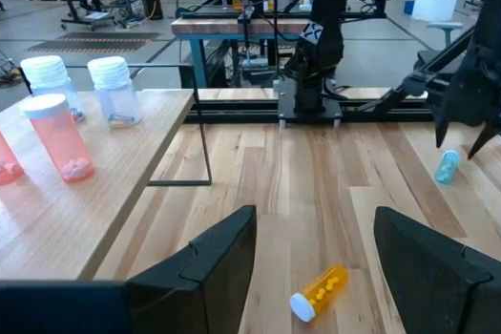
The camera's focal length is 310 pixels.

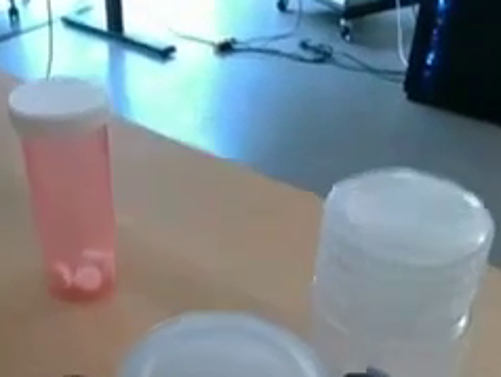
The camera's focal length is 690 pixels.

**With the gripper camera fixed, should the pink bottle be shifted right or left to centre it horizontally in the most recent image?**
right

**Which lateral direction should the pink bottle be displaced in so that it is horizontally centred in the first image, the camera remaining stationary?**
right

